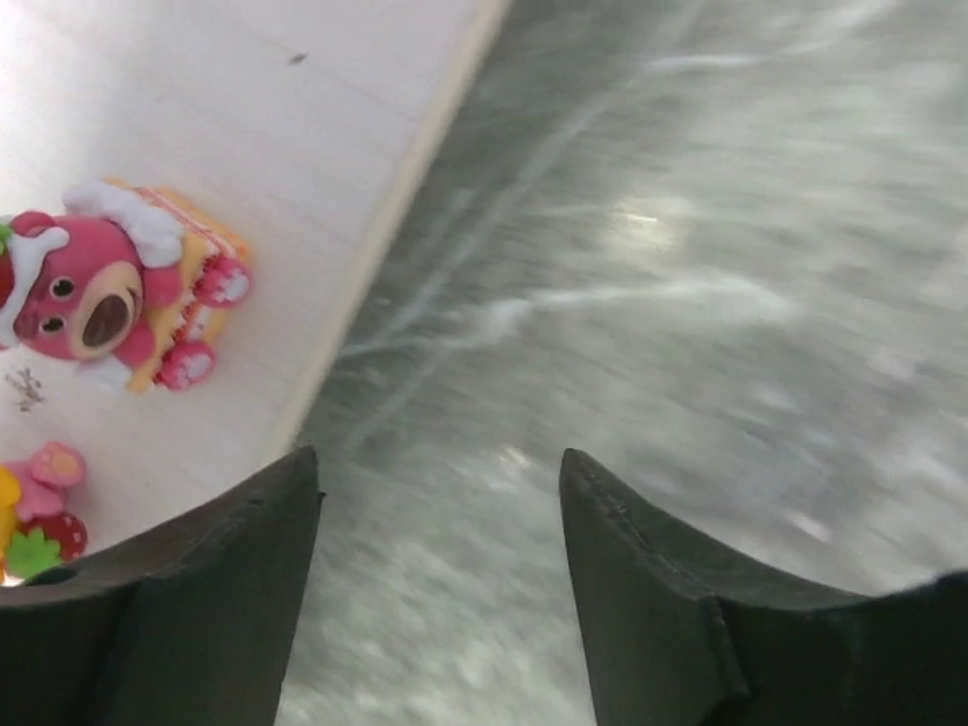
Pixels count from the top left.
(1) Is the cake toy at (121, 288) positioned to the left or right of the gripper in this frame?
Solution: left
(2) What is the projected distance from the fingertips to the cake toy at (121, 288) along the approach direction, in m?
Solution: approximately 0.032m
